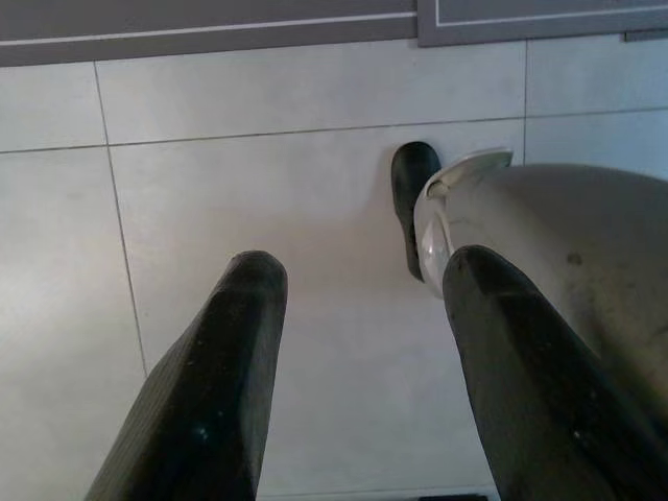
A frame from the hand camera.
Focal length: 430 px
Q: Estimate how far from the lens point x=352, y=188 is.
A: ~583 millimeters
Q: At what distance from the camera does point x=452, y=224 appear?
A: ~258 millimeters
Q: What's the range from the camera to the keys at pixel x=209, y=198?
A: I can't see the keys here.
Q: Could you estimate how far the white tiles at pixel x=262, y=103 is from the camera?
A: ~562 millimeters
